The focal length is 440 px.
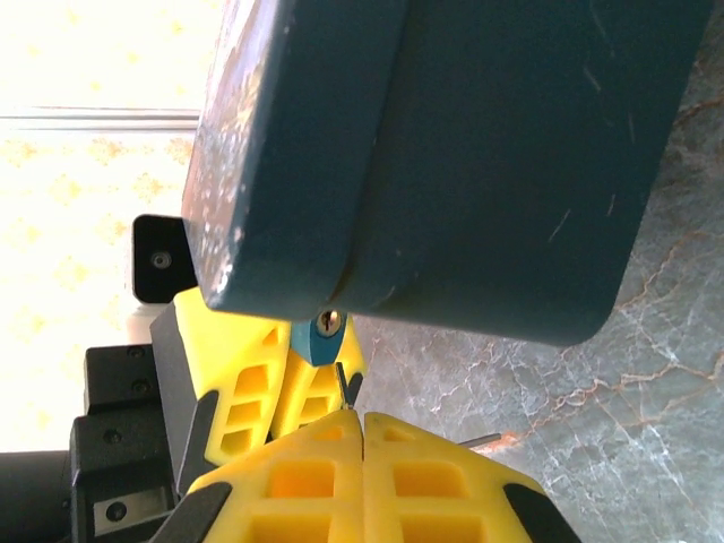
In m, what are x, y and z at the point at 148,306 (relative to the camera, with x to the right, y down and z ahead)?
(-0.092, 0.016, 0.186)

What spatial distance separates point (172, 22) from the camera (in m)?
0.599

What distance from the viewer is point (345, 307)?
0.069 meters

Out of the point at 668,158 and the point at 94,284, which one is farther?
the point at 94,284

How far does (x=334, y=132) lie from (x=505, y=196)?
0.099 feet

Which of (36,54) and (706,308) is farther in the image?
(36,54)

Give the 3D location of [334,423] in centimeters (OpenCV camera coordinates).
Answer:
(-0.6, 3.0, 8.4)

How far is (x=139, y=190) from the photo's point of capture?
2.492ft

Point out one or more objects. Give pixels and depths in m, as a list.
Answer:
- brass keyhole (328,324): 0.119 m
- key (343,382): 0.139 m

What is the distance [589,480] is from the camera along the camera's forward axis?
0.457 feet

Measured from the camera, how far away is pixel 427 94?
6.1 cm

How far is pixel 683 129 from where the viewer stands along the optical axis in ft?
0.334

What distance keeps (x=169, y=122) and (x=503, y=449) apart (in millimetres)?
802

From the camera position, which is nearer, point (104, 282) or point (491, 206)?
point (491, 206)

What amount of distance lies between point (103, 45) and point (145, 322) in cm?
61.0

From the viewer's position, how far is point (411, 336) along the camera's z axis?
0.242 m

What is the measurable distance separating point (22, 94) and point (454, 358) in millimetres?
807

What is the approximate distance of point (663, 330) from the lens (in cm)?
11.2
